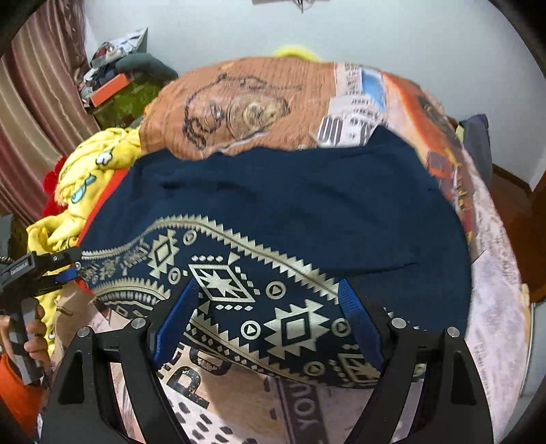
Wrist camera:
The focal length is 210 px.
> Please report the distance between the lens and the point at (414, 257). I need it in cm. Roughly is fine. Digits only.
12
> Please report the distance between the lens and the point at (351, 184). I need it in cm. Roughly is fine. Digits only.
16
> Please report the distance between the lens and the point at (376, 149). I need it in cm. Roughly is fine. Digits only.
18
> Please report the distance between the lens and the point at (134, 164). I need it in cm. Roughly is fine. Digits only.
28
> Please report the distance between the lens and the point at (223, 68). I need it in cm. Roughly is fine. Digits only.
42
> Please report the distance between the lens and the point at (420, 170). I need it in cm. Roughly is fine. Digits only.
15
